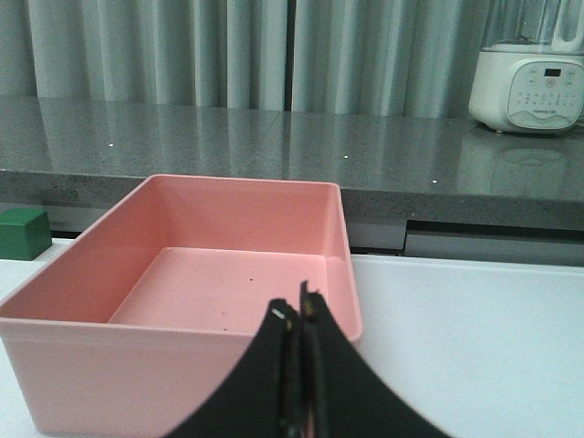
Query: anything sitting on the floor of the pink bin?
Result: No, it looks empty.
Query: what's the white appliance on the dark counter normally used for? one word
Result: Cooking
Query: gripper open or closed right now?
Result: Closed, or nearly so.
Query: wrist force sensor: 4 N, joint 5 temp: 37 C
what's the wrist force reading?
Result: The wrist force sensor reads 4 N.
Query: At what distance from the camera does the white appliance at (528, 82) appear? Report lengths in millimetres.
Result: ~881 mm
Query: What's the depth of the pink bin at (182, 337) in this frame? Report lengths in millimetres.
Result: ~281 mm
